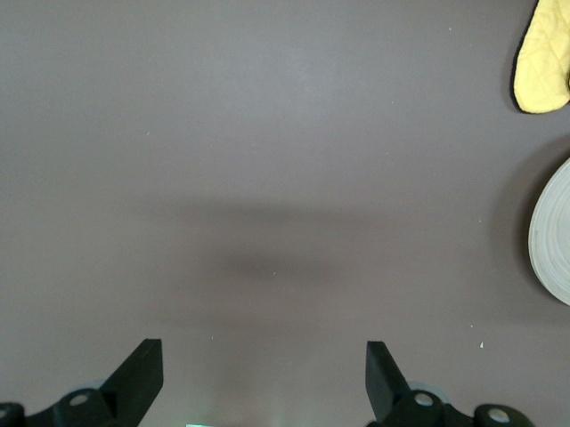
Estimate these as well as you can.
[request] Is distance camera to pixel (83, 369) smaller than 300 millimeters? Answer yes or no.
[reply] no
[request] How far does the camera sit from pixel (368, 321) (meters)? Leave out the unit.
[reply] 0.601
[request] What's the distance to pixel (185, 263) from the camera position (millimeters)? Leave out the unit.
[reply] 569
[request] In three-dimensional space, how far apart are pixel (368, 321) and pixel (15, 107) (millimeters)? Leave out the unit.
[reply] 654
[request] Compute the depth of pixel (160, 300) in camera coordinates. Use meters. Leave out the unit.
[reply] 0.585
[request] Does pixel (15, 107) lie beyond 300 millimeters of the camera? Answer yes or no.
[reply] yes
